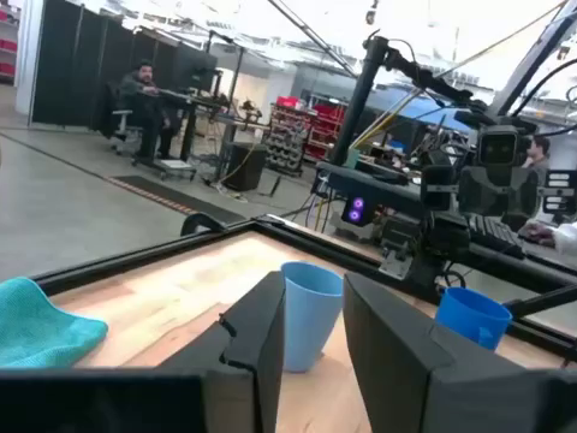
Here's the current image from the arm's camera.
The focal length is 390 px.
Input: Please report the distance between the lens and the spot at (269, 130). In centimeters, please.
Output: roughly 546.3 cm
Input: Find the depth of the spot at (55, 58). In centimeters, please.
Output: roughly 448.2 cm
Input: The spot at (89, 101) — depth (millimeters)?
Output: roughly 4854 mm
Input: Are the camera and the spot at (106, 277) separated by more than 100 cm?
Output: no
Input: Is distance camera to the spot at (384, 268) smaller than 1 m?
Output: yes
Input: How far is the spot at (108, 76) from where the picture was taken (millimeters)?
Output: roughly 4926 mm
